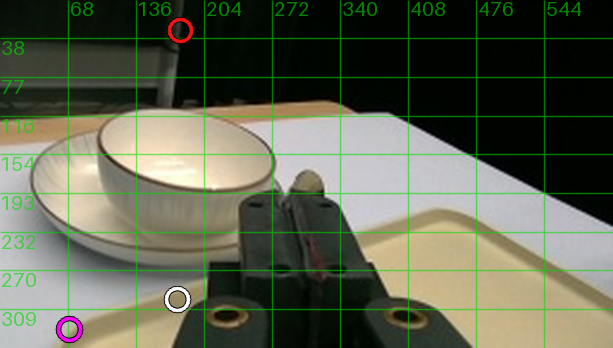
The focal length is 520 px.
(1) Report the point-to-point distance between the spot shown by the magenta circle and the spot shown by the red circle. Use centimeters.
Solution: 178.7
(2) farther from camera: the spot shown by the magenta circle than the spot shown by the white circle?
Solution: no
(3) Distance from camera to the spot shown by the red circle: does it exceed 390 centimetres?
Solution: no
